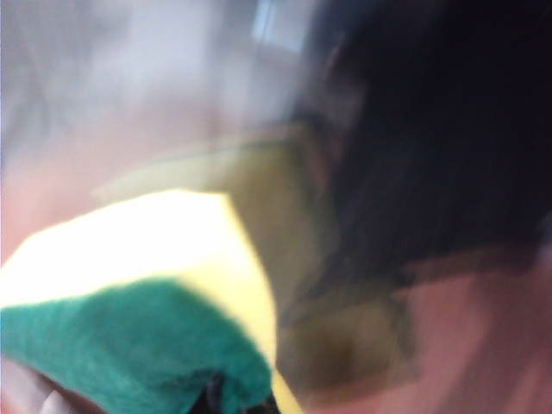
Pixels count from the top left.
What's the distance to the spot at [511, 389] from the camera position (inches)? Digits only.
18.2
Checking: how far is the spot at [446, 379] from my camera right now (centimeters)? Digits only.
45.5
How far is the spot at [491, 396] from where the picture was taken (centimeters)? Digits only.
45.1
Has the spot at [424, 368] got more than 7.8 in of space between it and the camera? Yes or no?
Yes
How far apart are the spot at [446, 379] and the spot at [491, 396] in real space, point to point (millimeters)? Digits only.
54
